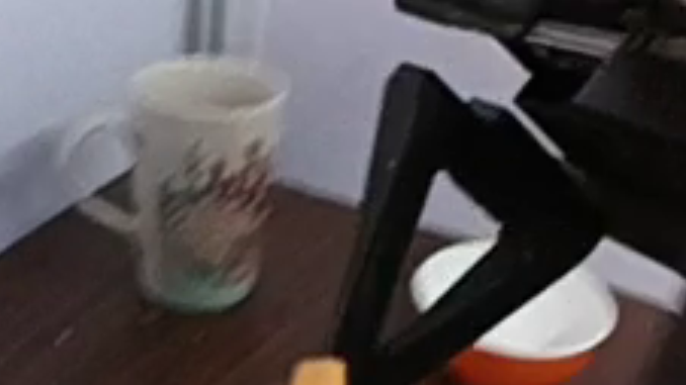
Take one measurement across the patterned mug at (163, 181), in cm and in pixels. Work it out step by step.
Actual size: about 14.9 cm
Opposite edges: (146, 293), (182, 59)
Apparent size = sqrt((182 - 146)^2 + (293 - 59)^2) = 237 px
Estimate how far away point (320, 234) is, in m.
0.738
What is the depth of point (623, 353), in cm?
65.2
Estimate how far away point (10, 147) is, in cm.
66.7
